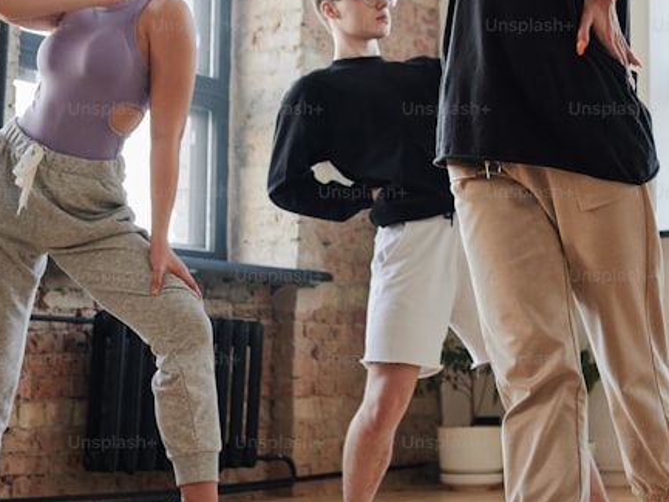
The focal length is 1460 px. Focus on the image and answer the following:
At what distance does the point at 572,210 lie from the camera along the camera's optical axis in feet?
6.40

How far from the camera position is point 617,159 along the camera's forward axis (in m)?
1.94

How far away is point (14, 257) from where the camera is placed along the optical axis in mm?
2874

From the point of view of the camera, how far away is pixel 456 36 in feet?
6.59

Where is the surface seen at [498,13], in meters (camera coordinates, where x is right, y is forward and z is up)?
(0.22, 1.95, 0.32)

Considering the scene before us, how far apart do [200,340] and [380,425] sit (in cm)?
64

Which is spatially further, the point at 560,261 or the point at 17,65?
the point at 17,65

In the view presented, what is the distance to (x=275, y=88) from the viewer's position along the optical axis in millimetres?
5812

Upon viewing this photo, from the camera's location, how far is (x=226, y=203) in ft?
19.1

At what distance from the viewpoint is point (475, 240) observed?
2.00 metres

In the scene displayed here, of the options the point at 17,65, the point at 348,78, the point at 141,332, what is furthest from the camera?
the point at 17,65

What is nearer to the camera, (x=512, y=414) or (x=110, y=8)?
(x=512, y=414)

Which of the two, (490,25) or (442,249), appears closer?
(490,25)

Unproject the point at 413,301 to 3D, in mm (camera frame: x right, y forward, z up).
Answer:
(174, 3227, -112)

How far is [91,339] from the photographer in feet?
16.0

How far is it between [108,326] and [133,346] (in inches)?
4.6

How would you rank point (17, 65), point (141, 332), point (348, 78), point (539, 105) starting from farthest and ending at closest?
point (17, 65), point (348, 78), point (141, 332), point (539, 105)

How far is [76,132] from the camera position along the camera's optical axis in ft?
9.25

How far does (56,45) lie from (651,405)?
1.42 m

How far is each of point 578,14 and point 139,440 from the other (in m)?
3.21

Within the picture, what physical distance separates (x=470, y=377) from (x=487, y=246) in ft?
13.9

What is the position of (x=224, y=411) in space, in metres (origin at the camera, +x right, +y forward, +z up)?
(-0.37, 5.19, -0.55)

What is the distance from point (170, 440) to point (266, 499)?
279 cm
